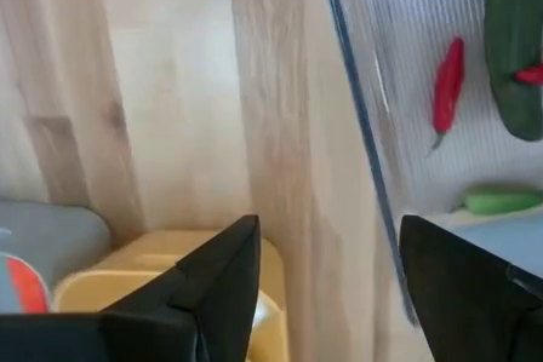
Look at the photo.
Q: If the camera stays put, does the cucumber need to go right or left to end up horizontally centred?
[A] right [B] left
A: [B] left
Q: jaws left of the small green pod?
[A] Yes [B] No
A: [A] Yes
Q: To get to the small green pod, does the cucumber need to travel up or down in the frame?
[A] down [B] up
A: [A] down
